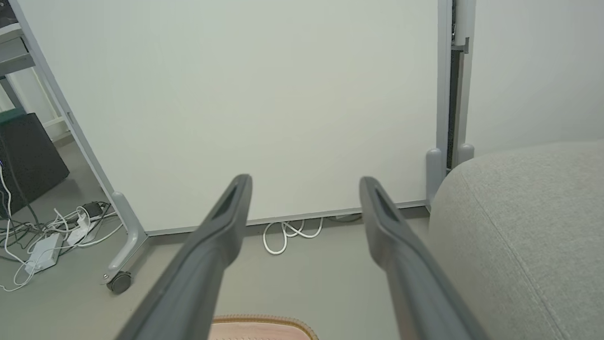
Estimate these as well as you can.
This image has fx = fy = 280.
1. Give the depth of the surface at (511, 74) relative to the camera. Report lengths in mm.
Approx. 615 mm.
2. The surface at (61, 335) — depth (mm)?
Approx. 727 mm.
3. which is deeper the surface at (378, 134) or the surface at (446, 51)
The surface at (378, 134).
